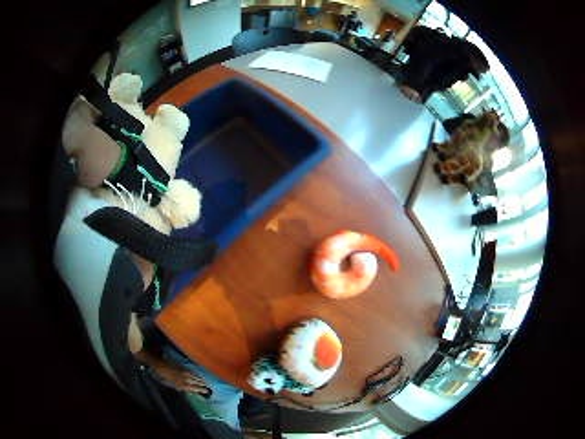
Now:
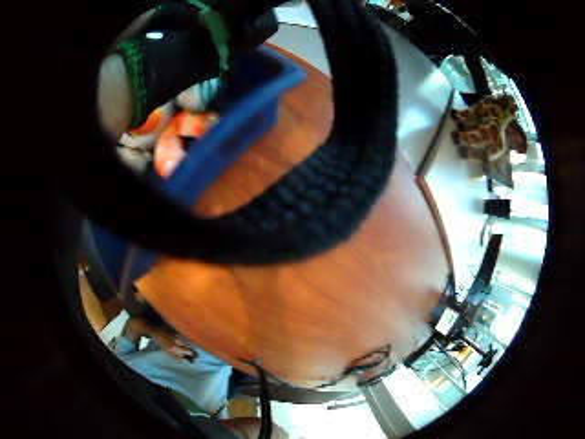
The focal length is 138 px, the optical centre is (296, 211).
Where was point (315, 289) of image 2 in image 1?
[329, 314]
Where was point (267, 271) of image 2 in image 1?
[289, 300]
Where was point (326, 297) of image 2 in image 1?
[338, 320]
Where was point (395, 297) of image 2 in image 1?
[398, 315]
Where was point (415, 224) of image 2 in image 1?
[406, 250]
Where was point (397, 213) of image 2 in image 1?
[390, 243]
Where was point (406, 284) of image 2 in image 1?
[406, 302]
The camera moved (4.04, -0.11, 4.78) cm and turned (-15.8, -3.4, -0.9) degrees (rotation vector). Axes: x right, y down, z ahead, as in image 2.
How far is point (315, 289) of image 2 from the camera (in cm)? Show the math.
Same point in image 1: (329, 314)
Lens distortion: too large to triangulate
Depth: about 19.7 cm
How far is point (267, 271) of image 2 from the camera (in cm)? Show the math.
Same point in image 1: (289, 300)
Lens distortion: too large to triangulate
Depth: about 18.7 cm
